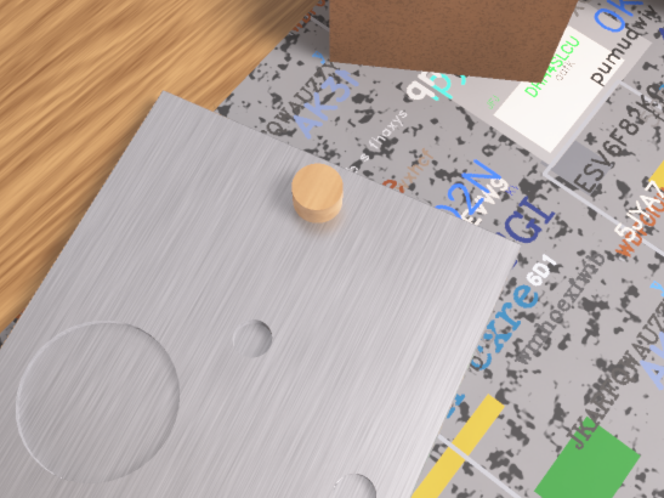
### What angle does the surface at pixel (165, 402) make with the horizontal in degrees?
About 0°.

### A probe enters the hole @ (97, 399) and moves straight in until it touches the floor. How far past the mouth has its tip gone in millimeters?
About 3 mm.

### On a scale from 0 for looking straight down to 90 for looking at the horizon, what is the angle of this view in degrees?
About 22°.

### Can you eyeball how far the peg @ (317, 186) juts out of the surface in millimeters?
About 11 mm.

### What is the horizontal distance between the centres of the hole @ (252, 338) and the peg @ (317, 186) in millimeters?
About 56 mm.

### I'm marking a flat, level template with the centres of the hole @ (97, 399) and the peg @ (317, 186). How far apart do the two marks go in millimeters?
About 102 mm.

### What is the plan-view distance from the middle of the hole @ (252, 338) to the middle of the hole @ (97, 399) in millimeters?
About 55 mm.

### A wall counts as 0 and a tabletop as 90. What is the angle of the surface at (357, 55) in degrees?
About 0°.

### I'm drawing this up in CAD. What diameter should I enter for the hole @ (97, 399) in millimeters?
About 55 mm.

